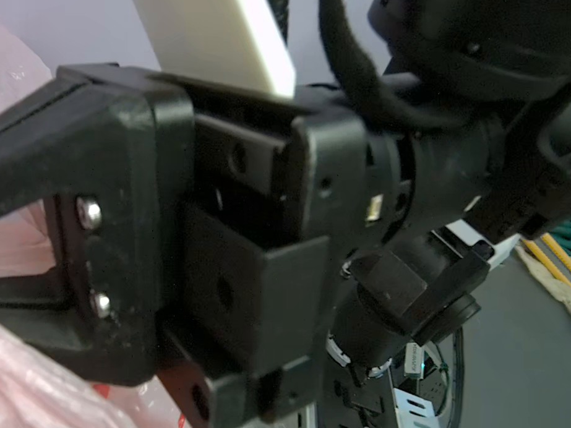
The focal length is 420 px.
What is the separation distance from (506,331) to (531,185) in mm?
472

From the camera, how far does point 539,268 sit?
0.714 meters

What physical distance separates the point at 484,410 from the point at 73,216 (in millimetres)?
482

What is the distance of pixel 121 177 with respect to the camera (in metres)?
0.078

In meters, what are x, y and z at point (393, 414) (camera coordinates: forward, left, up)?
(0.383, -0.088, -0.163)

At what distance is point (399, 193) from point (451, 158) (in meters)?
0.021

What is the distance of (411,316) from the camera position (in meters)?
0.318

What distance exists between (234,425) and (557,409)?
20.65 inches

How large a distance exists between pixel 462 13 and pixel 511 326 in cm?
55.5

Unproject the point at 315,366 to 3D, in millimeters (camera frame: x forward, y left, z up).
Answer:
(106, -6, -36)

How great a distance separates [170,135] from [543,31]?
8.3cm

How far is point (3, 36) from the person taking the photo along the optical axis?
0.497m

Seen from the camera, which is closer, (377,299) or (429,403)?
(377,299)

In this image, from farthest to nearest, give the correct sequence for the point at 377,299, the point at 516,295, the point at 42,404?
1. the point at 516,295
2. the point at 377,299
3. the point at 42,404

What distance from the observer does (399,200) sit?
0.125 meters

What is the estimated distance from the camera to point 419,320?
0.318 meters

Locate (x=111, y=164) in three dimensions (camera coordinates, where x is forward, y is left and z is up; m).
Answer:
(0.077, 0.034, 0.009)

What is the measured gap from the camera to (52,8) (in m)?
0.530

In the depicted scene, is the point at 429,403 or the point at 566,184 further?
the point at 429,403

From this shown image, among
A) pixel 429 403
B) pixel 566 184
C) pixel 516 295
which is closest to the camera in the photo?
pixel 566 184

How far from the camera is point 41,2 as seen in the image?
1.722 feet

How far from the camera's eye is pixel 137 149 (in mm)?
79
